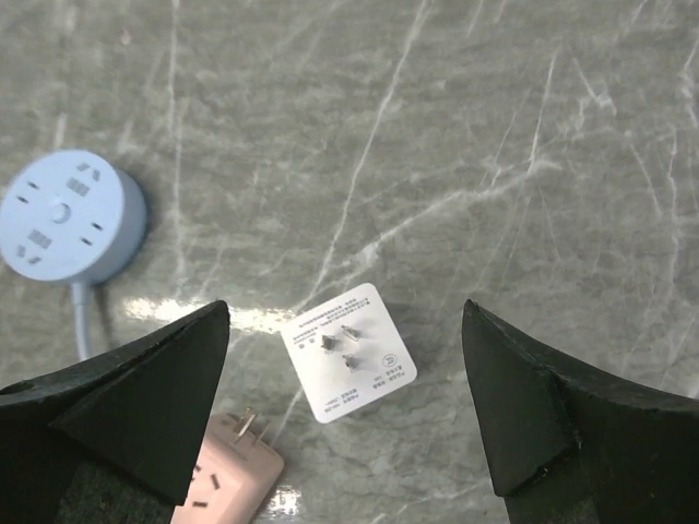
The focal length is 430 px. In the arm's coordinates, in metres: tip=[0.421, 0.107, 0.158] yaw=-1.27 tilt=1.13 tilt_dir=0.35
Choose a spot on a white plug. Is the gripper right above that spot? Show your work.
White plug: at (347, 350)
Where the gripper would land: (368, 333)
Gap right in the image ≈ -0.011 m
Gap up in the image ≈ -0.009 m
Image right, in the arm's axes = (cos(yaw), sin(yaw)) = (cos(-1.27), sin(-1.27)) = (0.296, -0.955)
Image up, in the arm's axes = (-sin(yaw), cos(yaw)) = (0.955, 0.296)
Move = gap right * image right + gap up * image up = -0.011 * (0.296, -0.955) + (-0.009) * (0.955, 0.296) = (-0.012, 0.008) m
Goal = tip + move = (0.421, 0.107) + (-0.012, 0.008) = (0.409, 0.115) m
Distance to move = sqrt((-0.012)^2 + 0.008^2) = 0.014 m
Lined up (within 0.02 m)? 0.014 < 0.02, so yes
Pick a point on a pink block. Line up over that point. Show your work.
Pink block: at (223, 480)
Where the gripper would land: (368, 333)
Gap right in the image ≈ -0.078 m
Gap up in the image ≈ -0.077 m
Image right, in the arm's axes = (cos(yaw), sin(yaw)) = (cos(-1.27), sin(-1.27)) = (0.296, -0.955)
Image up, in the arm's axes = (-sin(yaw), cos(yaw)) = (0.955, 0.296)
Move = gap right * image right + gap up * image up = -0.078 * (0.296, -0.955) + (-0.077) * (0.955, 0.296) = (-0.097, 0.052) m
Goal = tip + move = (0.421, 0.107) + (-0.097, 0.052) = (0.324, 0.159) m
Distance to move = sqrt((-0.097)^2 + 0.052^2) = 0.110 m
Lined up already (within 0.02 m)? 0.110 >= 0.02, so no
